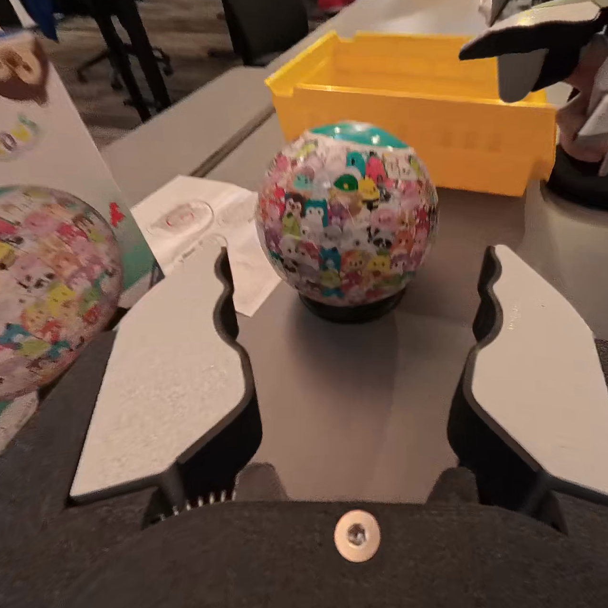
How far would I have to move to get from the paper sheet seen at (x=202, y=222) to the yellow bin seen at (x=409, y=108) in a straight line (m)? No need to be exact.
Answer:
0.23 m
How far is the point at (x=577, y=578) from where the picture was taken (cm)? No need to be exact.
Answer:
4 cm
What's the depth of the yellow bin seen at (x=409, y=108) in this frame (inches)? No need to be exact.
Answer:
13 in
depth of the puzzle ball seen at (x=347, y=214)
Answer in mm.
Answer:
209 mm
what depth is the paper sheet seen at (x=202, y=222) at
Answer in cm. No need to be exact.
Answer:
40 cm
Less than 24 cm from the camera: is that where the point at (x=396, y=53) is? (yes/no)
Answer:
no
